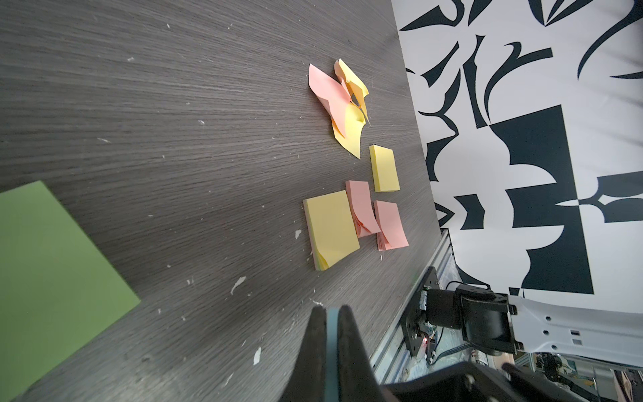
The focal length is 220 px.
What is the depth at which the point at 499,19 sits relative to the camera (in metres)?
0.548

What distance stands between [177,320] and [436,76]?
763 mm

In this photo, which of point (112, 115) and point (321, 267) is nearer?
point (112, 115)

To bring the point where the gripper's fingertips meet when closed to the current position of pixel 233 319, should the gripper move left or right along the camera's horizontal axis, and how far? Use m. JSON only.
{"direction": "left", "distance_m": 0.074}

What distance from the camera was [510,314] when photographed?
345mm

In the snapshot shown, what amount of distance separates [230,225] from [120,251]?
0.222 feet

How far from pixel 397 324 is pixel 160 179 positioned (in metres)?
0.385

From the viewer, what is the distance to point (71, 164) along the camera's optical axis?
0.404 feet

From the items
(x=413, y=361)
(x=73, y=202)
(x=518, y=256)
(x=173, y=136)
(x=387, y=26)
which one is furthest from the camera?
(x=518, y=256)

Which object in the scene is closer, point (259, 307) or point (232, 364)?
point (232, 364)

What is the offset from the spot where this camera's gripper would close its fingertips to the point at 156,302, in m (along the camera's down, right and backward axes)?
(0.014, -0.108, -0.047)

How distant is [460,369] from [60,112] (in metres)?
0.257

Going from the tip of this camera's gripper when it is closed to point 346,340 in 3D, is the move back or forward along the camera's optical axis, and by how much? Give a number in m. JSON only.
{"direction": "back", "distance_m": 0.022}

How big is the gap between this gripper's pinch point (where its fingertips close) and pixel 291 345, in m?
0.149

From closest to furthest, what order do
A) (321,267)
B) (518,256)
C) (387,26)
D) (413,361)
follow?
(321,267), (413,361), (387,26), (518,256)

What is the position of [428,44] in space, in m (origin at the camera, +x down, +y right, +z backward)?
(-0.402, 0.292, -0.649)

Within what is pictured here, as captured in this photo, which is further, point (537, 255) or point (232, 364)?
point (537, 255)

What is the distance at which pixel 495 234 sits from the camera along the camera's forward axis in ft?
2.085

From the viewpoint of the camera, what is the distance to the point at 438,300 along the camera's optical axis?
42.3cm

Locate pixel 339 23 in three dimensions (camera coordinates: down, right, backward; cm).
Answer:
(-26.4, 2.0, -37.4)

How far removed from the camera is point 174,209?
0.515 feet

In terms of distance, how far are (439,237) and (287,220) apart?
541mm

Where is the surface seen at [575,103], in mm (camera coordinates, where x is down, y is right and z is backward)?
(-186, 551, -498)

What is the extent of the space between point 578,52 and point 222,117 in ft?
2.388

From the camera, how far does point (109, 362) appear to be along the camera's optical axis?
12.3 cm

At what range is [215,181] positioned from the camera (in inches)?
7.12

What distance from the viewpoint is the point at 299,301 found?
0.229m
